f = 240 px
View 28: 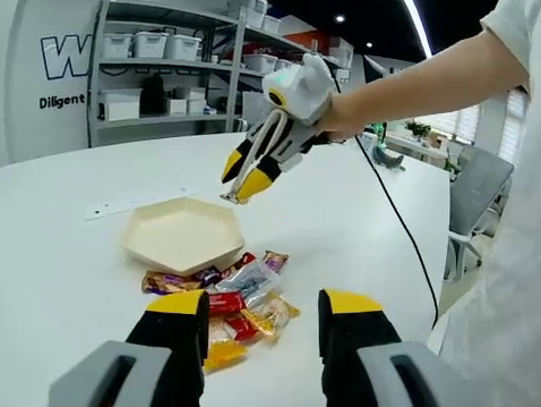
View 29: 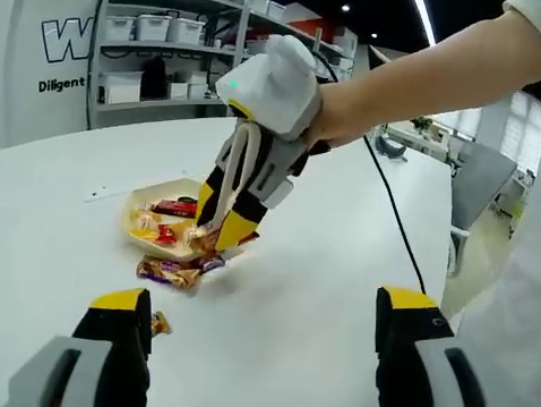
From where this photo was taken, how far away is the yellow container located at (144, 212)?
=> 353mm
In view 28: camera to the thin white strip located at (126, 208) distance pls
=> 458mm
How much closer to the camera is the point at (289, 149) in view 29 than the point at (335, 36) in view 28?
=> 3683mm
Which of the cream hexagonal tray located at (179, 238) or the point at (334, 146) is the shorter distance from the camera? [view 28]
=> the cream hexagonal tray located at (179, 238)
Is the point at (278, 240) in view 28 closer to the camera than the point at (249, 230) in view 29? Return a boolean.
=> false
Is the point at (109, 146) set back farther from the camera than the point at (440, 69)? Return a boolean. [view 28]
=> true
